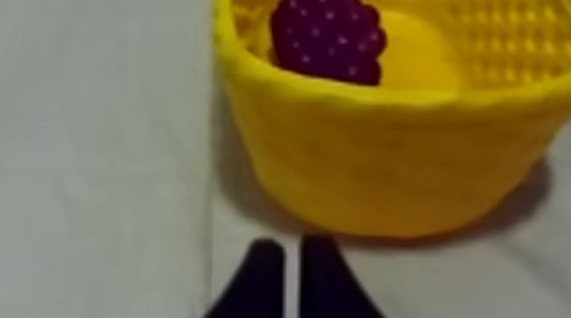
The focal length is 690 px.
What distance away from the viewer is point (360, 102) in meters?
0.255

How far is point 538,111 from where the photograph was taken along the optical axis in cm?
26.8

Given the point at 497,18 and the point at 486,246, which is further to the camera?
the point at 497,18

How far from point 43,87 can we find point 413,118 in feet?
0.769

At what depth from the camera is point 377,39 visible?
0.379 m

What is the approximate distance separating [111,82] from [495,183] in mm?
226

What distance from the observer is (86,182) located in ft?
1.138

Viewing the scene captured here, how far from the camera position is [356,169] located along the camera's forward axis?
29.0 centimetres

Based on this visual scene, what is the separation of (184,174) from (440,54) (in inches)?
7.45

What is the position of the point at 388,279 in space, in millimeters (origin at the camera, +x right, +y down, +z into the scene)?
(49, 58, 324)

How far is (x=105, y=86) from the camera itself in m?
0.398

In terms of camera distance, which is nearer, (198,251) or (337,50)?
(198,251)

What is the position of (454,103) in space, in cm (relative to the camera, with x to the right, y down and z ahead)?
(6.3, -2.0, 25.4)

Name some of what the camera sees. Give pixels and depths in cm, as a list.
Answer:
- yellow basket [415, 146]: 27.3 cm

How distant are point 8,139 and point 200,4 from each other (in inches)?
6.54

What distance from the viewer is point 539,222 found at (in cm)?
35.2

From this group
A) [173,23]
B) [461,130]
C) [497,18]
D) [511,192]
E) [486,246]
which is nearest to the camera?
[461,130]

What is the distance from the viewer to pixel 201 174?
0.358m
